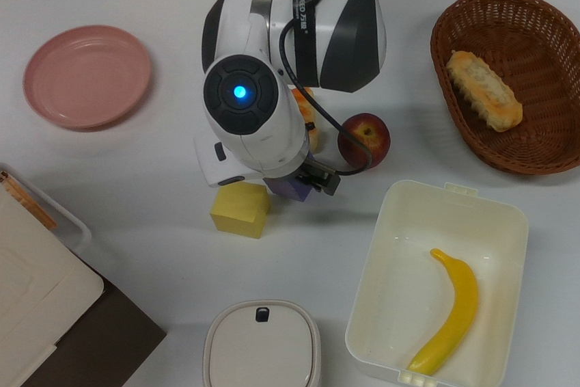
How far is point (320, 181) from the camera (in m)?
0.790
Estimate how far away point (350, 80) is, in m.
0.617
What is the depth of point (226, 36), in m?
0.581
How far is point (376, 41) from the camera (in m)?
0.604
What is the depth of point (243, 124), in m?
0.554
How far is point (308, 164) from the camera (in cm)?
78.2
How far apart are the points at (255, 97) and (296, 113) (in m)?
0.063
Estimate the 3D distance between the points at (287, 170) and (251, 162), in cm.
5.3
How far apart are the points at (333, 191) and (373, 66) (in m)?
0.250
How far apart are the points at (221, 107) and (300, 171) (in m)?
0.223
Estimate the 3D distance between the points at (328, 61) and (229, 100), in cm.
11.1
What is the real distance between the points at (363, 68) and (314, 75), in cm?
5.1
